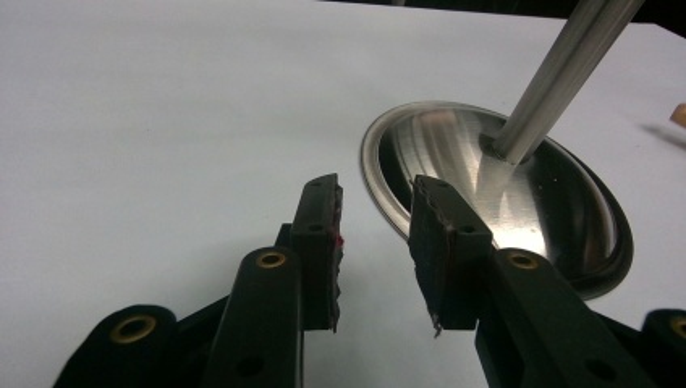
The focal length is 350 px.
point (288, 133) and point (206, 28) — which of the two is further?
point (206, 28)

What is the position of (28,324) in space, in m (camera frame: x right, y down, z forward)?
(-0.095, 0.039, 0.106)

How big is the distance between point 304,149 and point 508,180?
10.8 cm

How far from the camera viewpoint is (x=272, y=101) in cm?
21.1

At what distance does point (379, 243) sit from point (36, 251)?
0.126 m

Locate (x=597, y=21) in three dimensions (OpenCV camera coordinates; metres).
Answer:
(0.094, -0.064, 0.128)

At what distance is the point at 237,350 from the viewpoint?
48 millimetres

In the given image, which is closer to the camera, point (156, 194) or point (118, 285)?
point (118, 285)

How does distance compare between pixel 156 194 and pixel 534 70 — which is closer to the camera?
pixel 156 194

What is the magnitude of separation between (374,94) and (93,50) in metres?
0.178

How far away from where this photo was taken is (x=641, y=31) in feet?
1.623

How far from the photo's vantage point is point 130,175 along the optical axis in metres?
0.153

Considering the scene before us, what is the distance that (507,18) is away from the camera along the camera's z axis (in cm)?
42.7

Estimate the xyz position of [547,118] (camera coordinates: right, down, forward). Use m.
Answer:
(0.090, -0.033, 0.154)

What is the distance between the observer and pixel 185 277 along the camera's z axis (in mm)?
125

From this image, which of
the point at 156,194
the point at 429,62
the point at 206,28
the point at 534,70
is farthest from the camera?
the point at 534,70

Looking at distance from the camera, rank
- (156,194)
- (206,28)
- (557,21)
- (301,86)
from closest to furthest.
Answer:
(156,194) < (301,86) < (206,28) < (557,21)

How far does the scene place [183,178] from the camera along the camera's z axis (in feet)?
0.514

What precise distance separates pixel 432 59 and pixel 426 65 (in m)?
0.017

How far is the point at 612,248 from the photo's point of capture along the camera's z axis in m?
0.170

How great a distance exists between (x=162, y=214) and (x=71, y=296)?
4.1 centimetres

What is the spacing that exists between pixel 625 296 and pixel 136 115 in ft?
0.815

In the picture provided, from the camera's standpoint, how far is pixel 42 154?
5.98 inches
